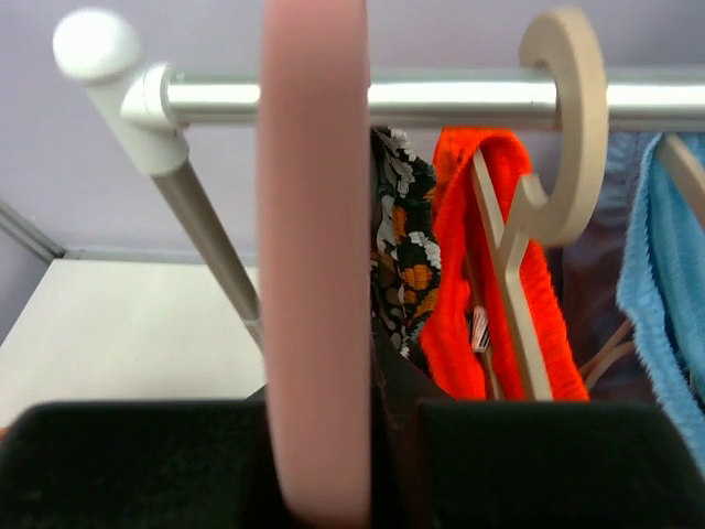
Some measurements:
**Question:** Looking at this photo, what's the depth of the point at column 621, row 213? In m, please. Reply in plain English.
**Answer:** The point at column 621, row 213 lies at roughly 0.30 meters from the camera.

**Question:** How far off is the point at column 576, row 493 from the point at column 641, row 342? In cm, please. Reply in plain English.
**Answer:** Measured point to point, the point at column 641, row 342 and the point at column 576, row 493 are 26 centimeters apart.

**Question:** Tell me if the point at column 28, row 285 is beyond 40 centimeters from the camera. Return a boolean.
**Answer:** true

